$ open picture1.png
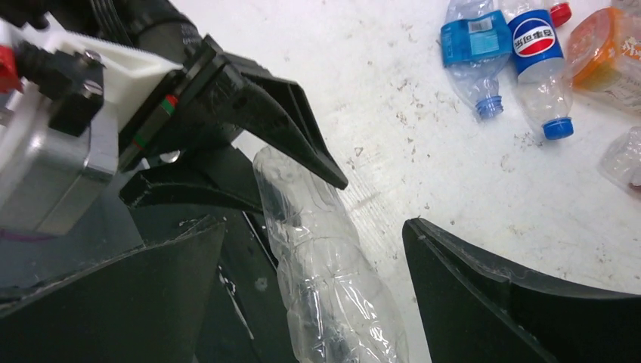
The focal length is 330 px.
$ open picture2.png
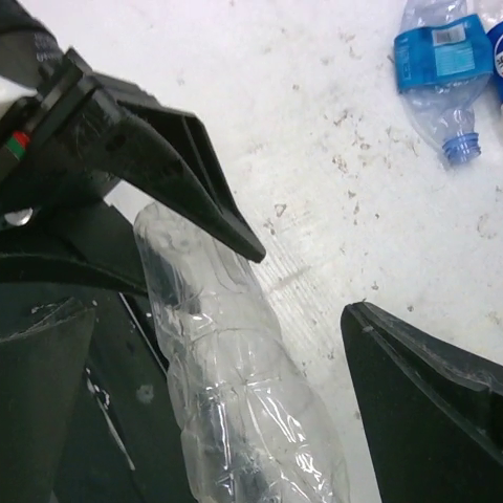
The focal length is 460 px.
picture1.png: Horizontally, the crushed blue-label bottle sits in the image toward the right.
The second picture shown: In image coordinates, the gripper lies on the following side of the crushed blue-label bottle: left.
